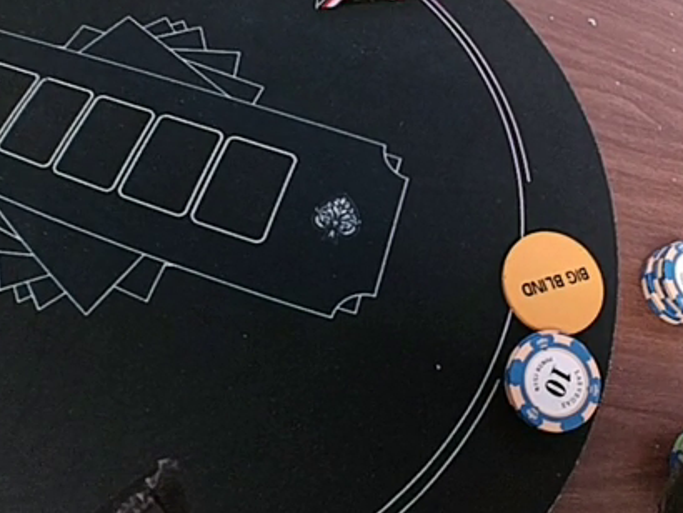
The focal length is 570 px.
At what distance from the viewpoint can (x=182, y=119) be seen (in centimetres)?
25.0

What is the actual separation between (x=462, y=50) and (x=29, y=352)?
25.7 cm

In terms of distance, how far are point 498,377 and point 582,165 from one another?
0.122 m

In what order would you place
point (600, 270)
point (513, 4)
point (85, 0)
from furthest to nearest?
1. point (513, 4)
2. point (85, 0)
3. point (600, 270)

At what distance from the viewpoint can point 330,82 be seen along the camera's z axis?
268 mm

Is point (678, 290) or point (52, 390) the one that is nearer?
point (52, 390)

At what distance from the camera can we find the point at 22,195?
22.5cm

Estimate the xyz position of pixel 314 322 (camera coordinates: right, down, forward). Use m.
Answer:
(-0.011, 0.025, 0.219)

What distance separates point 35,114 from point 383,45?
0.182m

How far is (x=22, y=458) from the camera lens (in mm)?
183

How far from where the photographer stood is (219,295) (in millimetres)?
219

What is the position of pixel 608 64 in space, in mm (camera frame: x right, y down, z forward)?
(163, -117, 305)

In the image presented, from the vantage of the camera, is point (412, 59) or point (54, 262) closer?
point (54, 262)

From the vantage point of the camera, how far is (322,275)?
0.228m

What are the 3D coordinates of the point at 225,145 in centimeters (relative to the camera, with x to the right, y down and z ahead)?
(-5.2, -4.8, 24.7)

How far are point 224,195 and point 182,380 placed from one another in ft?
0.260

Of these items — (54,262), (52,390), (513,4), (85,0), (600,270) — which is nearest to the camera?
(52,390)

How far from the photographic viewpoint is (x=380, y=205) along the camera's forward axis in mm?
243

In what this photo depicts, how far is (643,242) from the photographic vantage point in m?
0.254

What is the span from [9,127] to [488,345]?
0.241 m

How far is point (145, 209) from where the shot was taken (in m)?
0.230

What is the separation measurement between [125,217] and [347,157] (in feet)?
0.332

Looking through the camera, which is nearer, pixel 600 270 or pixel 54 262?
pixel 54 262
